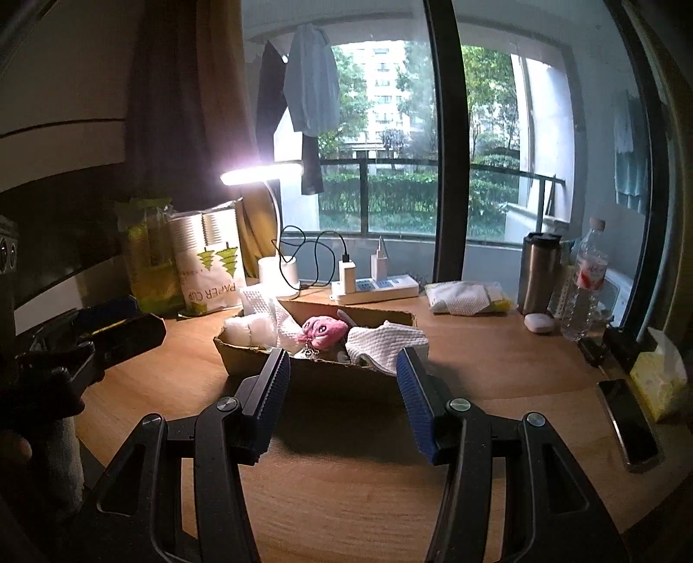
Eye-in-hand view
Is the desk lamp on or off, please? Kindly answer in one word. On
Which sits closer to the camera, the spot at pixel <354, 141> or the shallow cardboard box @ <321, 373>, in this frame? the shallow cardboard box @ <321, 373>
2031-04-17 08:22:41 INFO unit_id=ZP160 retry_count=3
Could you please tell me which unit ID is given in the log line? The unit ID is ZP160.
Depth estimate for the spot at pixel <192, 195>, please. about 568 mm
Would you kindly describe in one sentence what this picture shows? Black gripper jaws are open over a wooden table by a window, with a cardboard box of cloths and a pink item, a lit desk lamp, a power strip, bottles, a phone and a pack of tissues.
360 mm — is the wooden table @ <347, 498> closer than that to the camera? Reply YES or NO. YES
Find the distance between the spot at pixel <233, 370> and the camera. about 343 mm
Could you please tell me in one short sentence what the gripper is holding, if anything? The gripper isn't holding anything.
